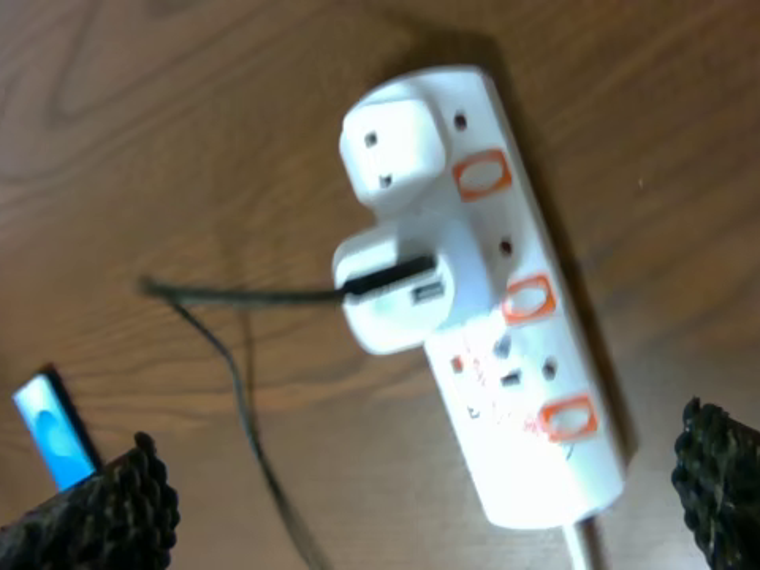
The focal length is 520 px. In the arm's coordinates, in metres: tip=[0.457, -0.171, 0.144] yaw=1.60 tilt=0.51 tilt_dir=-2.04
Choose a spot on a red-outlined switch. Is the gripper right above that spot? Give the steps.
Red-outlined switch: at (532, 298)
Going straight down, the gripper lands at: (549, 311)
Error right in the picture ≈ -0.007 m
Error up in the picture ≈ 0.005 m
Picture right, in the arm's axes = (cos(yaw), sin(yaw)) = (cos(1.60), sin(1.60)) = (-0.029, 1.000)
Picture up, in the arm's axes = (-sin(yaw), cos(yaw)) = (-1.000, -0.029)
Move = error right × picture right + error up × picture up = -0.007 × (-0.029, 1.000) + 0.005 × (-1.000, -0.029) = (-0.005, -0.007) m
Goal = tip + move = (0.457, -0.171) + (-0.005, -0.007) = (0.452, -0.178) m
Length of the move = √((-0.005)² + (-0.007)²) = 0.009 m
Lined up (within 0.02 m)? 0.009 < 0.02, so yes
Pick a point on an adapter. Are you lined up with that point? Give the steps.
Adapter: at (396, 298)
Going straight down, the gripper lands at: (549, 311)
Error right in the picture ≈ -0.052 m
Error up in the picture ≈ 0.008 m
Picture right, in the arm's axes = (cos(yaw), sin(yaw)) = (cos(1.60), sin(1.60)) = (-0.029, 1.000)
Picture up, in the arm's axes = (-sin(yaw), cos(yaw)) = (-1.000, -0.029)
Move = error right × picture right + error up × picture up = -0.052 × (-0.029, 1.000) + 0.008 × (-1.000, -0.029) = (-0.006, -0.052) m
Goal = tip + move = (0.457, -0.171) + (-0.006, -0.052) = (0.451, -0.223) m
Length of the move = √((-0.006)² + (-0.052)²) = 0.052 m
Lined up (within 0.02 m)? 0.052 ≥ 0.02, so no
